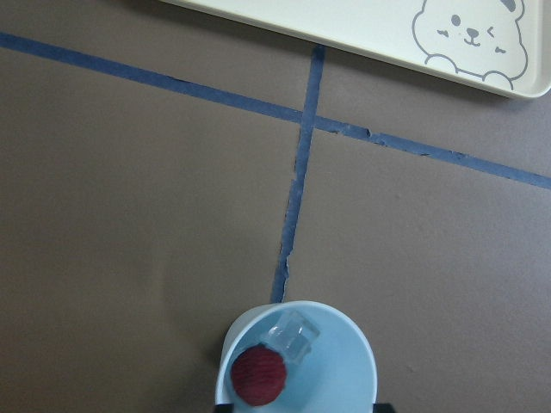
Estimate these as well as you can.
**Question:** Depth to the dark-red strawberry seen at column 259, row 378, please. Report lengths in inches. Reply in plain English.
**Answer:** The distance between the lens and the dark-red strawberry seen at column 259, row 378 is 8.8 inches.

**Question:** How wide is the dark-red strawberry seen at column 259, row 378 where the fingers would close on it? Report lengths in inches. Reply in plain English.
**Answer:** Edge to edge, the dark-red strawberry seen at column 259, row 378 spans 1.2 inches.

